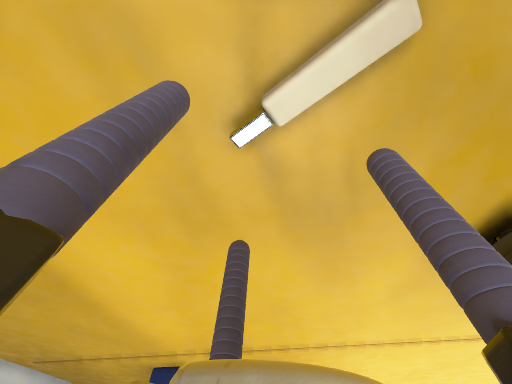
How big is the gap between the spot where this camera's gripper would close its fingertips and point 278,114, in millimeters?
120

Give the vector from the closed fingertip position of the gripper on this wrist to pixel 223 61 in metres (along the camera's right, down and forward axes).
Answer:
(-0.039, -0.123, 0.086)

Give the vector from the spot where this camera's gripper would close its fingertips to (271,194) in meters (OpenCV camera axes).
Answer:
(0.017, 0.014, 0.193)

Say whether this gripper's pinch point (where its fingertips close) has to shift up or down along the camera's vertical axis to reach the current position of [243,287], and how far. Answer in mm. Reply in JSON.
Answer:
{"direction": "down", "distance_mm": 71}

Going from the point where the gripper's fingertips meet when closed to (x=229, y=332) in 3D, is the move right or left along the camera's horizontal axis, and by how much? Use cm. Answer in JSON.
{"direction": "left", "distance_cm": 2.0}

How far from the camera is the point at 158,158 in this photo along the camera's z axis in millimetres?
299

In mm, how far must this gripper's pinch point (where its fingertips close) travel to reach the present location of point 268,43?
154

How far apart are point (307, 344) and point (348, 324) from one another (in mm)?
187

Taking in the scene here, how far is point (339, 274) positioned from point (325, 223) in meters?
0.164

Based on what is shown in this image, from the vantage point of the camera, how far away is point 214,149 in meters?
0.289

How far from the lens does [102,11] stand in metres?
0.203

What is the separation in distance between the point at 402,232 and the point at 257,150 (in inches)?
11.53

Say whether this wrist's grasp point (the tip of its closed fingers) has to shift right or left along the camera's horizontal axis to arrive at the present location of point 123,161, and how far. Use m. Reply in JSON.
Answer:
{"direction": "left", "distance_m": 0.040}

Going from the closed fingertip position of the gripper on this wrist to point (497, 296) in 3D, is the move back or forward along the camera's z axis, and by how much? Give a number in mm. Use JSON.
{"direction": "back", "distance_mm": 84}

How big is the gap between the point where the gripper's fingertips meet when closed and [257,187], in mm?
186

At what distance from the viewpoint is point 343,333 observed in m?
0.662

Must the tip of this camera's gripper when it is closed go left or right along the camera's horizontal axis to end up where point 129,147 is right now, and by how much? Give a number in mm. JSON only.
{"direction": "left", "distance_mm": 40}

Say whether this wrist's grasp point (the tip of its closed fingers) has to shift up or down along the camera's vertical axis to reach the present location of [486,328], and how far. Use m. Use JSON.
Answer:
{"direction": "down", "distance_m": 0.044}

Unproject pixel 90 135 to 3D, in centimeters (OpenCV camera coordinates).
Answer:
(-3.9, -1.3, 5.3)

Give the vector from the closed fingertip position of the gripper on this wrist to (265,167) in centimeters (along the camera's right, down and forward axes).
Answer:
(0.7, -2.4, 16.4)
